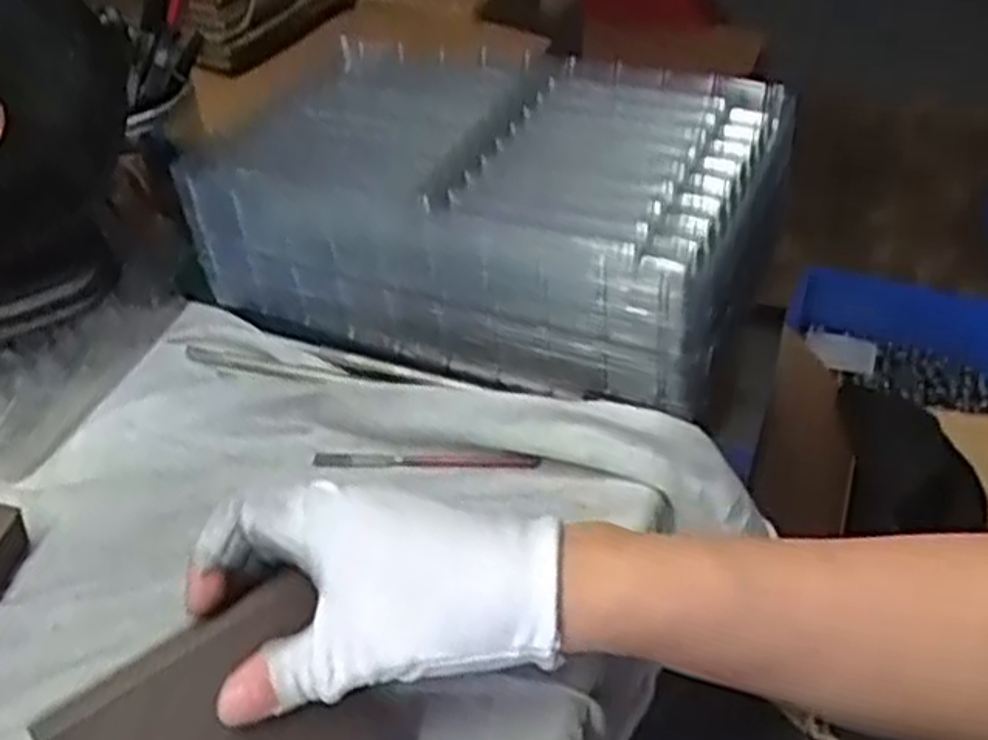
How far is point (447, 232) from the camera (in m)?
0.525
